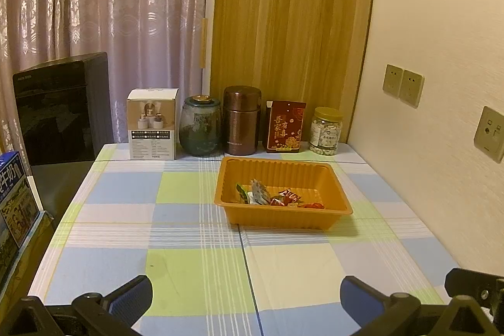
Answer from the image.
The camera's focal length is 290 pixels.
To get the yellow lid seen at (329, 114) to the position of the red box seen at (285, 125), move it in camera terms 143 millimetres left, 49 millimetres down and 15 millimetres back.
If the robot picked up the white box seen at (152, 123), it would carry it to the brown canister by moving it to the right in the frame.
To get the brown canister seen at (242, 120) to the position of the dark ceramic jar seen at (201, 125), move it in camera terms 113 millimetres left, 22 millimetres down and 22 millimetres back.
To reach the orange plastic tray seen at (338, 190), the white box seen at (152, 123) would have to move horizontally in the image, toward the right.
